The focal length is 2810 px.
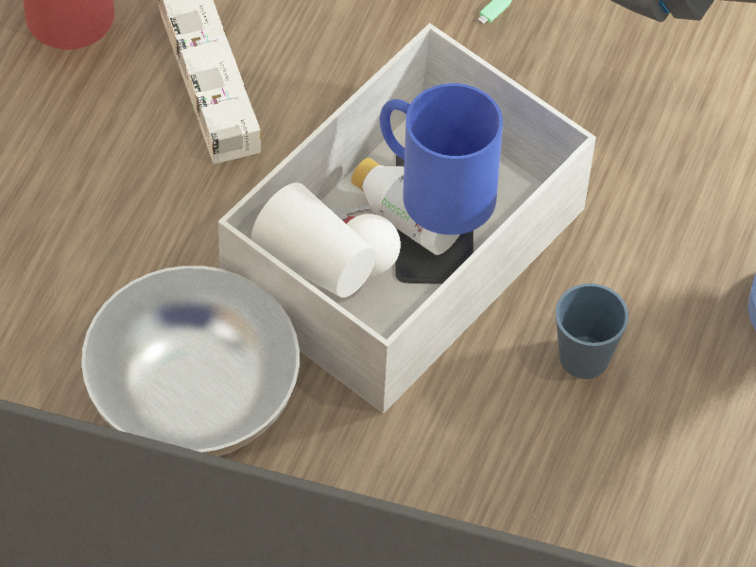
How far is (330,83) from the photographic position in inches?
109.33

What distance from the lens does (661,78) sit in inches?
109.91

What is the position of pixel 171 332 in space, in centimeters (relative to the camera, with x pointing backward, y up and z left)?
(-260.4, -4.5, 19.1)

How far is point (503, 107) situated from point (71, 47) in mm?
443

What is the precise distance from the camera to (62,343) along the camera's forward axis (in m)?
2.610

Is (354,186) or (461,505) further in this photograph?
(354,186)

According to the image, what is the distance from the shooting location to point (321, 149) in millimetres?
2627

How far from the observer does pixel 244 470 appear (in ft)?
6.447

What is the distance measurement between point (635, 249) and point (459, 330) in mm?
198

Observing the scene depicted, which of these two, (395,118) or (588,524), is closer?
(588,524)

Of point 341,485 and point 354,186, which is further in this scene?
point 354,186

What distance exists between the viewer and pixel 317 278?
99.31 inches

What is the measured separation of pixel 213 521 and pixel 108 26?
0.884 m

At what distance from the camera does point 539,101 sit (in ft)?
8.610

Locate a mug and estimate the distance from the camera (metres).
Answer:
(445, 180), 2.539 metres

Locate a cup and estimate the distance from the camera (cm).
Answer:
[313, 241], 251.5 cm

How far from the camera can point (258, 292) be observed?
257.1 centimetres

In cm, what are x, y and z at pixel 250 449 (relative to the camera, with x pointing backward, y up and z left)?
(-255.6, -15.1, 11.5)

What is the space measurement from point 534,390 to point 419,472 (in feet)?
0.452
